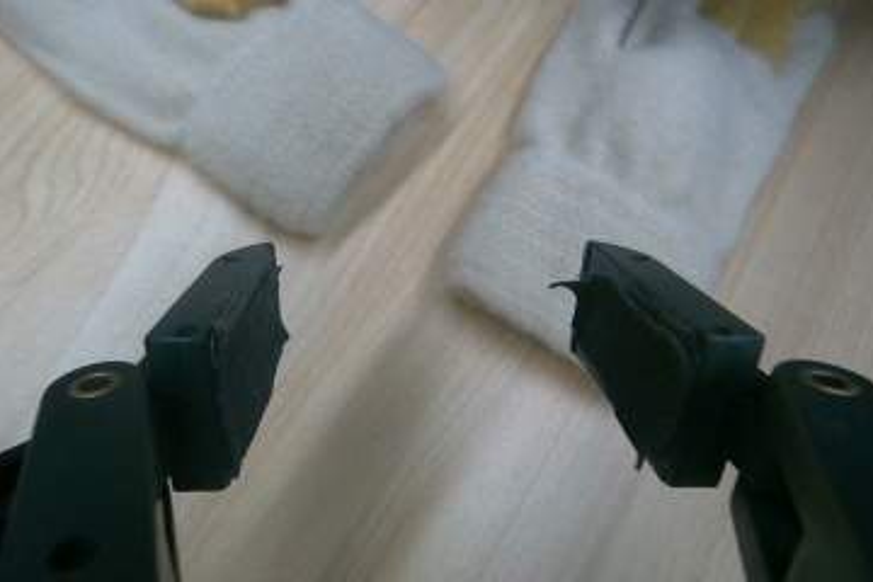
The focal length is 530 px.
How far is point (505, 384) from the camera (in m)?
0.16
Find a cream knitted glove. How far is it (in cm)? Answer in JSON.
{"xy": [653, 122], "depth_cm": 15.9}
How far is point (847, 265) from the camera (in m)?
0.18
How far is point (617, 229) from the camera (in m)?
0.15
